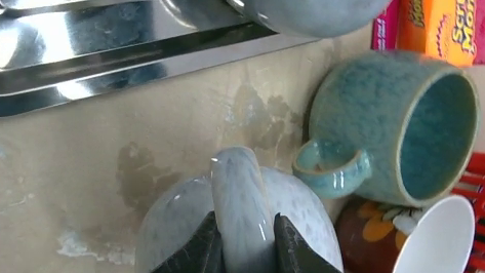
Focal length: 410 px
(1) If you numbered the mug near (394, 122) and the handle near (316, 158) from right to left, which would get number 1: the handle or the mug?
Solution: the mug
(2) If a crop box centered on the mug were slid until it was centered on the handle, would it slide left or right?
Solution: left
